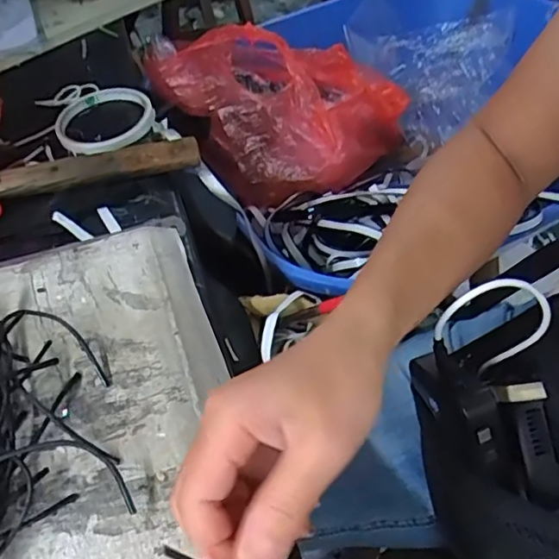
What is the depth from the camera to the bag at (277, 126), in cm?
71.2
